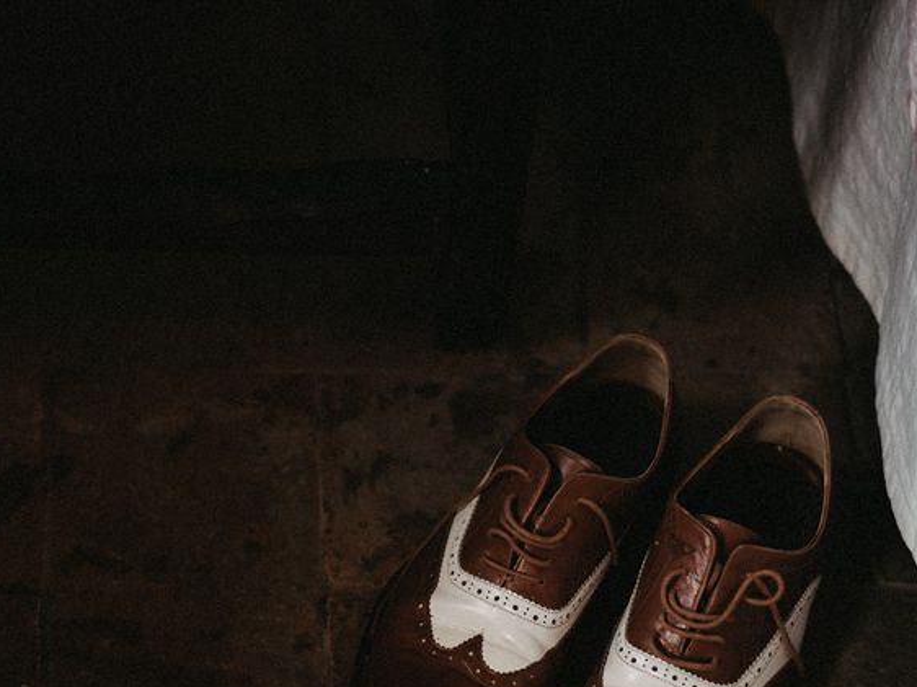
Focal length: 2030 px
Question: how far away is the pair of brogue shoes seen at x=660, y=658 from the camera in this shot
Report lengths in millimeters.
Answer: Roughly 1025 millimeters.

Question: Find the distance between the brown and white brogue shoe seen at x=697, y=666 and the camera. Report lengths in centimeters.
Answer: Roughly 102.4 centimeters.

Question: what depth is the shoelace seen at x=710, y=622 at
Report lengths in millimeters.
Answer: Roughly 1018 millimeters.

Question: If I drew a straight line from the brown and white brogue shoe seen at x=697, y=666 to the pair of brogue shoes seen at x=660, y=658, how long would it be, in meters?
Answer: Roughly 0.019 meters.

